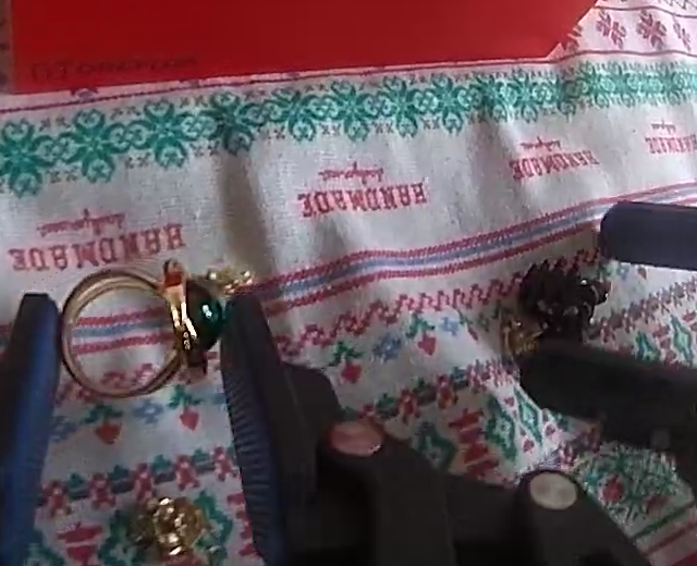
**Give me the depth of the green stone seen at (208, 315). Use inches. Roughly is fine.**
About 5 inches.

**Quick one: depth of the red box seen at (306, 8)? Use inches. Roughly is fine.**
About 6 inches.

**The spot at pixel (469, 441) is how far from the red box seen at (306, 8)? Use inches. Roughly is fine.**
About 4 inches.

**Could you tell me how far apart the green stone seen at (208, 315) and the spot at pixel (61, 64) really are? Use inches. Roughly is fine.**
About 3 inches.

**I'm wondering how far the spot at pixel (8, 103) is from the spot at pixel (417, 132). Use inches. Roughly is fine.**
About 4 inches.

**Please report the distance between the lens and the spot at pixel (469, 441). Use inches. Roughly is fine.**
About 6 inches.

